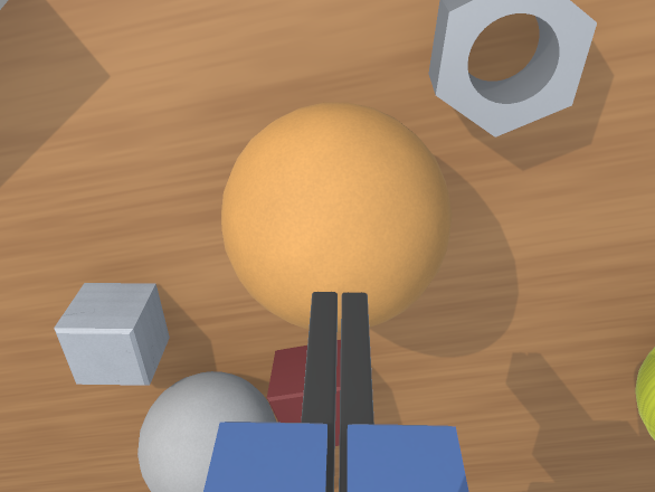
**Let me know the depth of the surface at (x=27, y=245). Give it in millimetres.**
Around 218 millimetres.

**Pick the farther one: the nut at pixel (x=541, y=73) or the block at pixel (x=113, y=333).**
The block.

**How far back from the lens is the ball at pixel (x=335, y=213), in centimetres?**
Around 13.2 centimetres.

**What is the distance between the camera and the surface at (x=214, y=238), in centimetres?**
Around 21.2 centimetres.

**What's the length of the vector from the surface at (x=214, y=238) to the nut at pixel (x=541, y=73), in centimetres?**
Around 12.6 centimetres.

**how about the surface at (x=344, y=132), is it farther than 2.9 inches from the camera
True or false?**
True.

